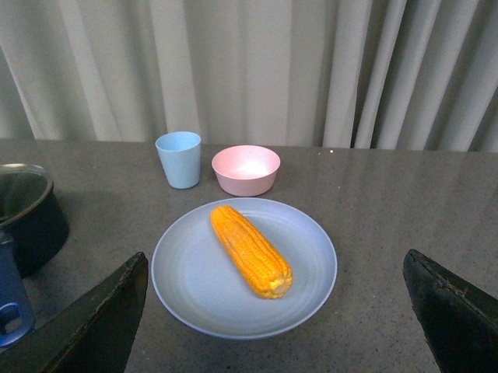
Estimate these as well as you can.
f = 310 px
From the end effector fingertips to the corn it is 24.8 cm.
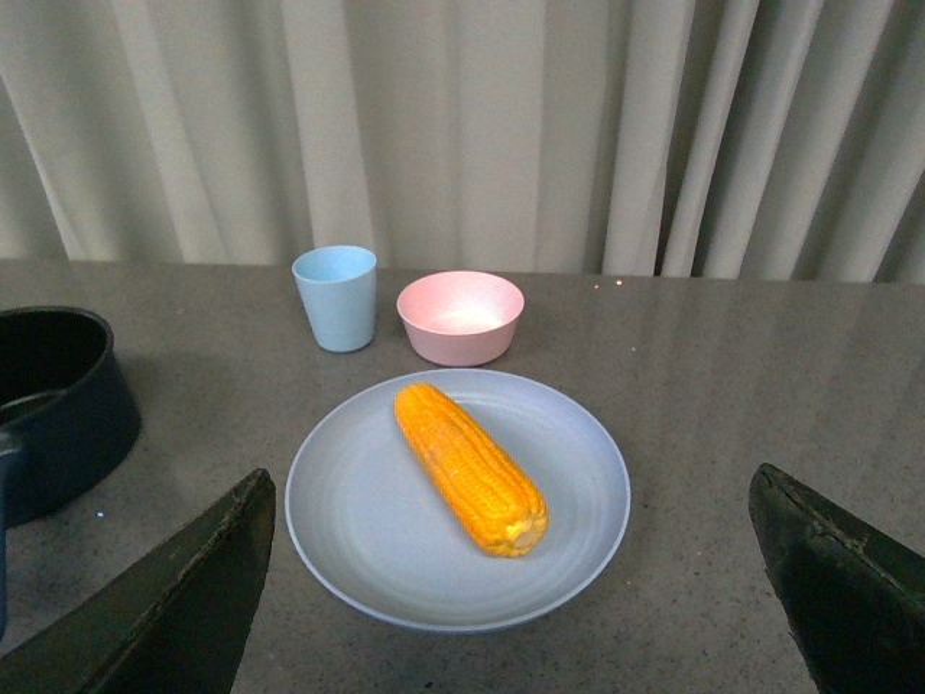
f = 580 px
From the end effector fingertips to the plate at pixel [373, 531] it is 29.7 cm.
